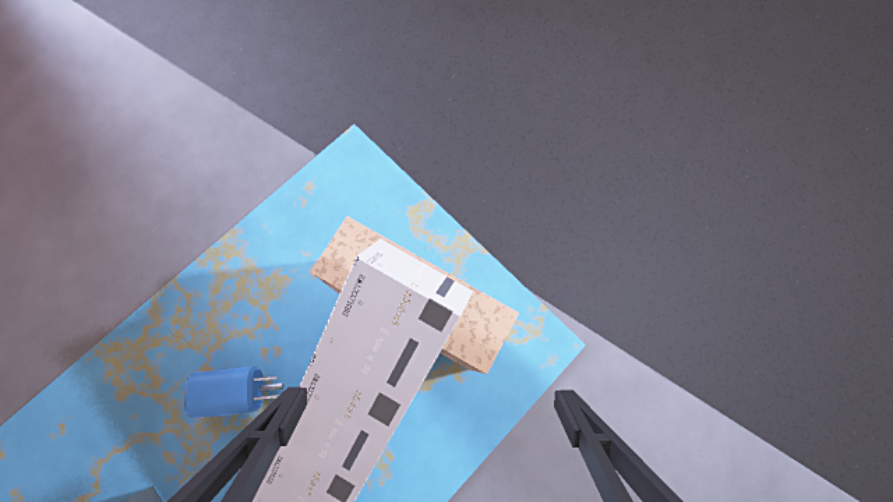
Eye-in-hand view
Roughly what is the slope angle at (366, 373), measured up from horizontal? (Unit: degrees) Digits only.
35
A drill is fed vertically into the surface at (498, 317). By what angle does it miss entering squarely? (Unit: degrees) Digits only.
0
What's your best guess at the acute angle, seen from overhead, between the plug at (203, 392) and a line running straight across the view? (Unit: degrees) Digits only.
5
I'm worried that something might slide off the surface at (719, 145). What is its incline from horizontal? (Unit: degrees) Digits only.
0
